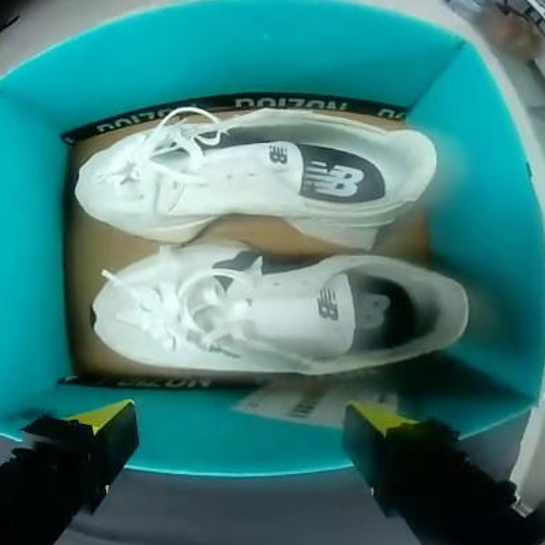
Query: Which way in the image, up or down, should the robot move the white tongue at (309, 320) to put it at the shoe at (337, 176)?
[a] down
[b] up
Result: [b]
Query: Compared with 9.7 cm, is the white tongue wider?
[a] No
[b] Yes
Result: [a]
